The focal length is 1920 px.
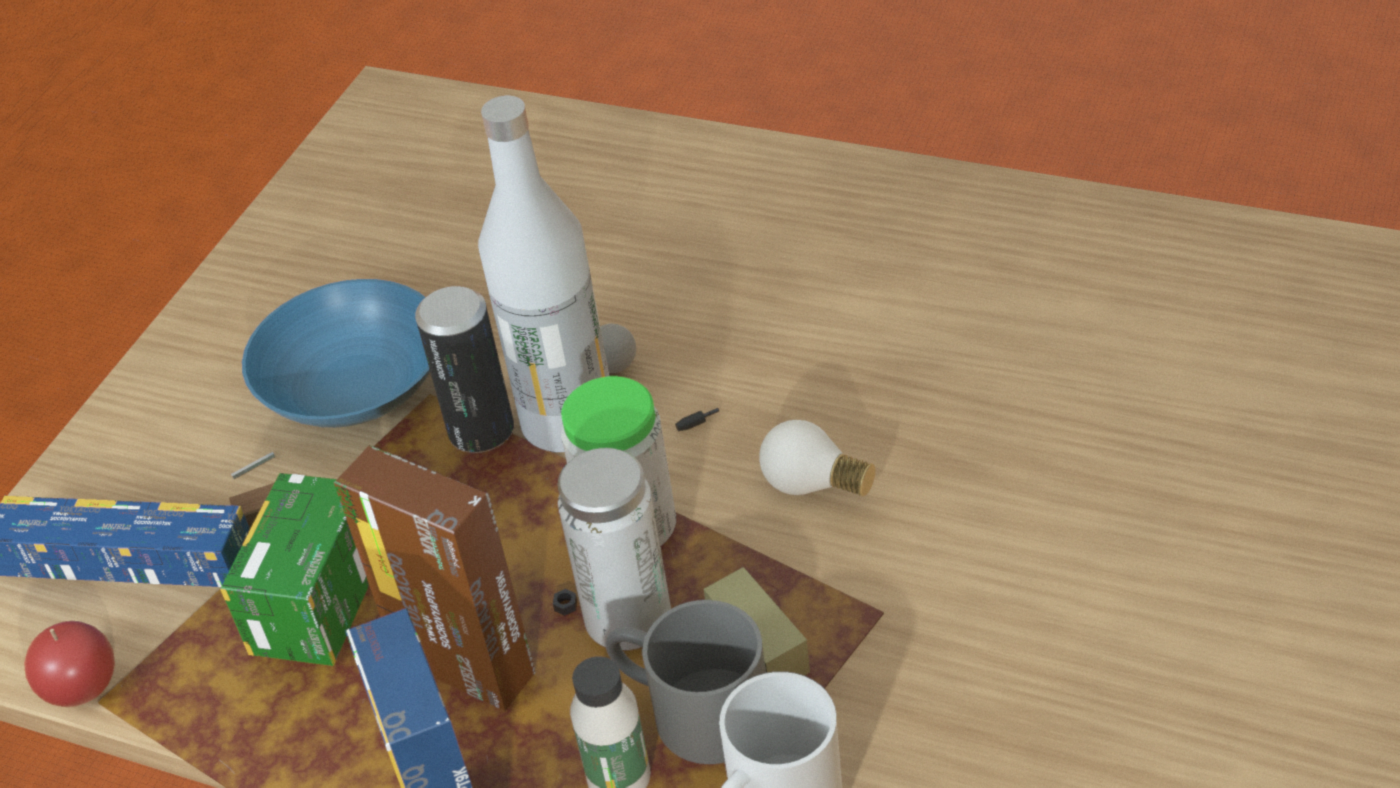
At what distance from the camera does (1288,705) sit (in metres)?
1.261

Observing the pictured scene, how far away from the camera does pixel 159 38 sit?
355.3 cm

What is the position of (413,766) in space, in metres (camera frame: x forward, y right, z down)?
(1.113, -0.167, 0.216)

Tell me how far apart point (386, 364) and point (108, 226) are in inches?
69.38

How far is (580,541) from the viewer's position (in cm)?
126.4

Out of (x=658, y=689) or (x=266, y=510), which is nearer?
(x=658, y=689)

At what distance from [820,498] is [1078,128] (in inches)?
71.38

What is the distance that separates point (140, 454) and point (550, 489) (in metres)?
0.344

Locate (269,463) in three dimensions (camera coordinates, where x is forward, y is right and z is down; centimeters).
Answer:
(151.5, -34.1, 5.5)

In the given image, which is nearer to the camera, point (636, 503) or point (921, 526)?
point (636, 503)

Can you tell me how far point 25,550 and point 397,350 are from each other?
333mm

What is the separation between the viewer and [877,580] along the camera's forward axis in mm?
1370

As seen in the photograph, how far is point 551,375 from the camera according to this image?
143.1cm

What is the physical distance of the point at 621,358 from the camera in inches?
60.05

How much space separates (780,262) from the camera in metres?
1.625

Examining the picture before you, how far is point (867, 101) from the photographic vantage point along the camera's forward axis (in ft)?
10.496

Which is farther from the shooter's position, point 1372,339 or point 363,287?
point 363,287
